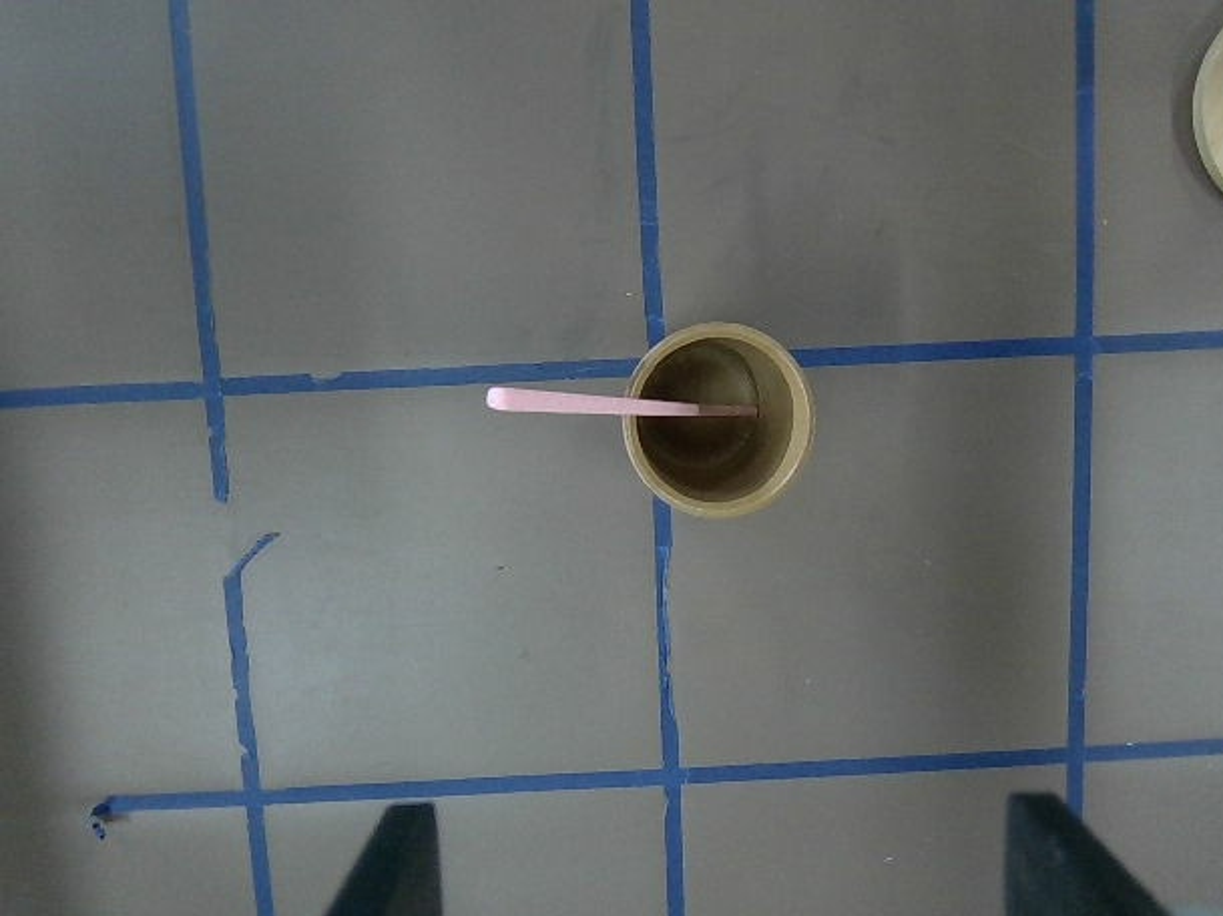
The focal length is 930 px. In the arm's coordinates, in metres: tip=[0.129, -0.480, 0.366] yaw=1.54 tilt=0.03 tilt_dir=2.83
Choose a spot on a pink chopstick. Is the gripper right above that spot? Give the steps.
Pink chopstick: at (605, 402)
Where the gripper would land: (665, 539)
Offset right in the picture ≈ -0.026 m
Offset up in the picture ≈ 0.075 m
Picture right, in the arm's axes = (cos(yaw), sin(yaw)) = (cos(1.54), sin(1.54)) = (0.031, 1.000)
Picture up, in the arm's axes = (-sin(yaw), cos(yaw)) = (-1.000, 0.031)
Move = offset right × picture right + offset up × picture up = -0.026 × (0.031, 1.000) + 0.075 × (-1.000, 0.031) = (-0.076, -0.024) m
Goal = tip + move = (0.129, -0.480) + (-0.076, -0.024) = (0.053, -0.504) m
Length of the move = √((-0.076)² + (-0.024)²) = 0.080 m
Lined up (within 0.02 m)? 0.080 ≥ 0.02, so no
